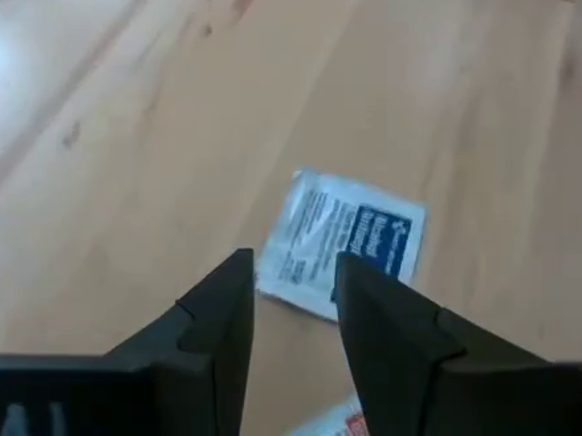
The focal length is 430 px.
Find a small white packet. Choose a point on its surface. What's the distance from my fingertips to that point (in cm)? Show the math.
Where the fingertips would meet: at (302, 276), depth ≈ 11.0 cm
Small white packet: at (341, 216), depth ≈ 15.4 cm
Ahead = object depth - fingertip depth = 15.4 - 11.0 = 4.4 cm
Right of the fingertips ≈ 1.8 cm
Down from the fingertips ≈ -1.4 cm
Straight-line distance = √(ahead² + right² + down²) = √(4.4² + 1.8² + (-1.4)²) = 5.0 cm
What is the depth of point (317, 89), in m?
0.179
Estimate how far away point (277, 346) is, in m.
0.135
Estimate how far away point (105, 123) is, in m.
0.171
